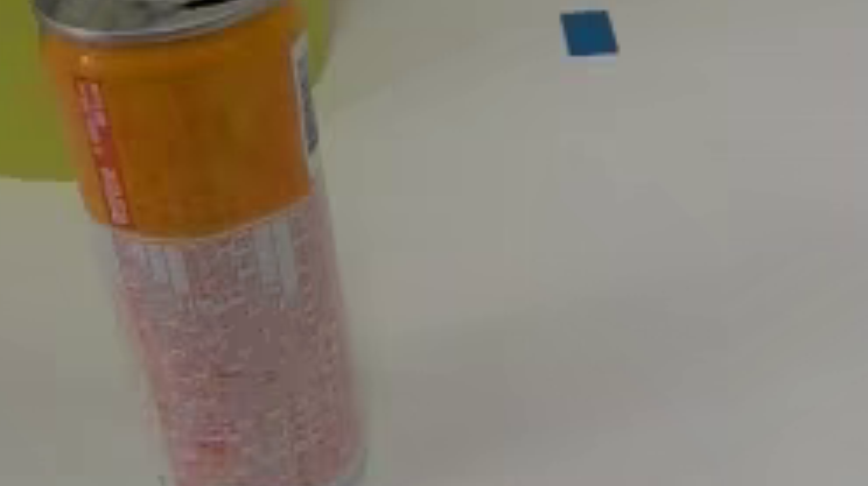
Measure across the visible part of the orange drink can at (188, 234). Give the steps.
Actual size ≈ 4.6 cm
Edges: (110, 251), (325, 207)
Size in pixels = sqrt((325 - 110)^2 + (251 - 207)^2) = 219 px
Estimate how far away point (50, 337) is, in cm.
39.8
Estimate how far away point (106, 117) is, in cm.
25.9
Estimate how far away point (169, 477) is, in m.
0.32
